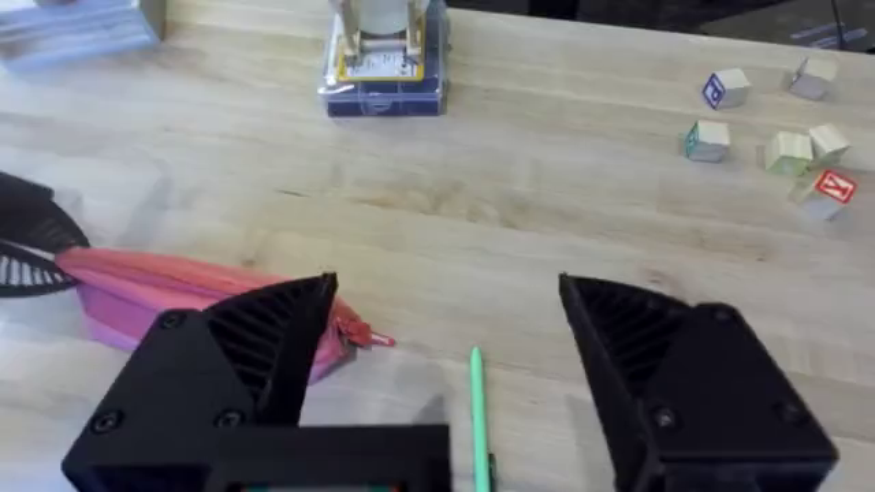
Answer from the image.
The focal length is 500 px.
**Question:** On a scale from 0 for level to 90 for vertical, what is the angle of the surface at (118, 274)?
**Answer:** approximately 17 degrees

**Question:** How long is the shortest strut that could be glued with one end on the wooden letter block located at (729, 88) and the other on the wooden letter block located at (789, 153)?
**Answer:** approximately 63 mm

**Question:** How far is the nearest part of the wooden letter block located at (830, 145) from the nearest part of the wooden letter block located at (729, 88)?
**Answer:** approximately 72 mm

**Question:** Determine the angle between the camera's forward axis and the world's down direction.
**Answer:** approximately 28 degrees

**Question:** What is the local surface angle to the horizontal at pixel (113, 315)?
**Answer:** approximately 62 degrees

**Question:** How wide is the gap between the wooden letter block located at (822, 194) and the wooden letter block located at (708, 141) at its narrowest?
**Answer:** approximately 73 mm

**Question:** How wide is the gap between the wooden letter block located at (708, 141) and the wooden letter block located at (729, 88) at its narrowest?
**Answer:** approximately 51 mm

